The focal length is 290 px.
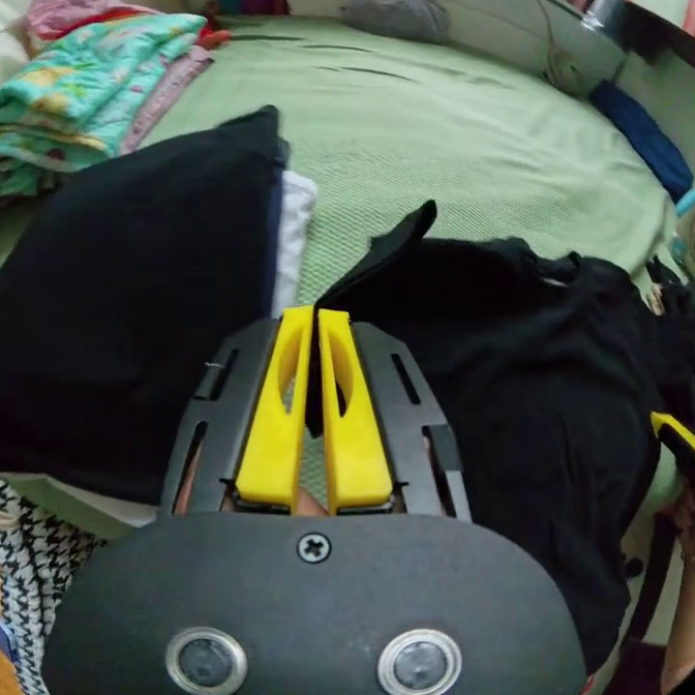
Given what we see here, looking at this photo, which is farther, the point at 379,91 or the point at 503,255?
the point at 379,91

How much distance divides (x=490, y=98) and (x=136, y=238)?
2.878 ft

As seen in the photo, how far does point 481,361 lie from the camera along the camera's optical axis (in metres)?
0.28

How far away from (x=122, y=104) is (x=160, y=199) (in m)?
0.32

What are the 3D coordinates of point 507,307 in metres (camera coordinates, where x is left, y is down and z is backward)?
(-0.180, -0.042, -0.298)

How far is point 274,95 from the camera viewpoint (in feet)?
1.36

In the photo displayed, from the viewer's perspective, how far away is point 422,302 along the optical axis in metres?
0.28

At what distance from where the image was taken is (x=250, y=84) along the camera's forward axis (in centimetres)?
43.2

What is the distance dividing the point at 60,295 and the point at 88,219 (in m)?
0.07

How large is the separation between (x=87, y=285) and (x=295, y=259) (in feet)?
0.59

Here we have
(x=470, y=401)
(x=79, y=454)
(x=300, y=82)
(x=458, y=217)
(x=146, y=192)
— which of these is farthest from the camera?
(x=300, y=82)

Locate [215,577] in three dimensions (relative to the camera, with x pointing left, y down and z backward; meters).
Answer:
(0.024, 0.045, -0.042)

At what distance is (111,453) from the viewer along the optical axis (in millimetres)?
162

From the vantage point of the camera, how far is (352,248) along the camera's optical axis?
0.29 meters

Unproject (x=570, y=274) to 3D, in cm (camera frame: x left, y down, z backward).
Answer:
(-31.1, -9.4, -32.9)

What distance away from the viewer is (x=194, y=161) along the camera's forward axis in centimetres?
20.3

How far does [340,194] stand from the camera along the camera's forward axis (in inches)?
12.45

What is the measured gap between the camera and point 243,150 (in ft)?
0.70

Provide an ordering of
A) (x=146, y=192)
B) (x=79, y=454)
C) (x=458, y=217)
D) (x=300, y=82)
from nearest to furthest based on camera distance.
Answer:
(x=79, y=454) → (x=146, y=192) → (x=458, y=217) → (x=300, y=82)

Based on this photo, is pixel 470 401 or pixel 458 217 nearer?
pixel 470 401

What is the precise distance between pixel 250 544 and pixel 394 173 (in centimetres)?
41.3

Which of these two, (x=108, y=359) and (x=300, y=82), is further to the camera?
(x=300, y=82)

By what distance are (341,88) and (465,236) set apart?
0.43m
